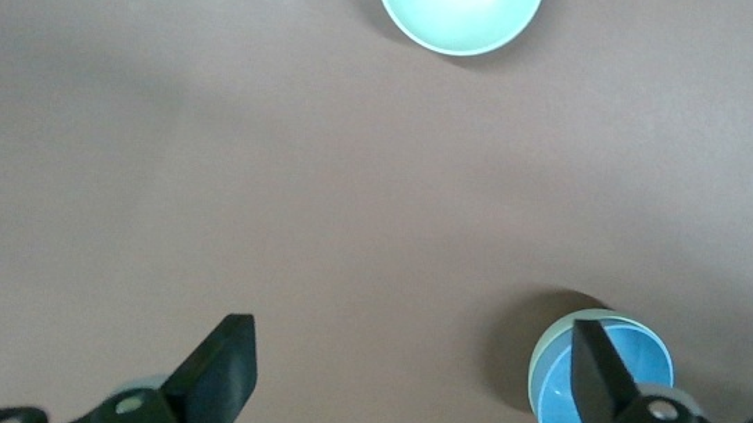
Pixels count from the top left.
Relative to my fingers, the blue bowl at (556, 407) is on my right.
Only counting the approach direction, the blue bowl at (556, 407) is forward of the fingertip plane by 33cm.
